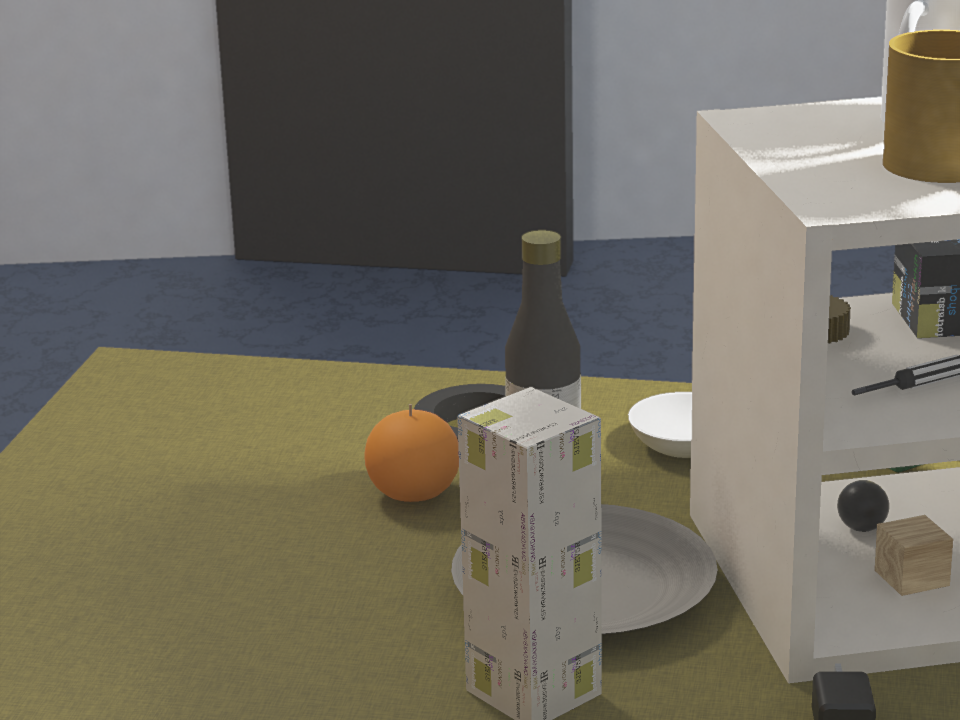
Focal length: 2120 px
sensor-to-ball @ (863, 505) distance: 1.61 m
pixel (346, 504) depth from viewpoint: 1.74 m
the ball @ (863, 505) to the box @ (531, 554) dist: 0.35 m
sensor-to-box @ (531, 554) distance: 1.37 m
range to pixel (123, 567): 1.65 m
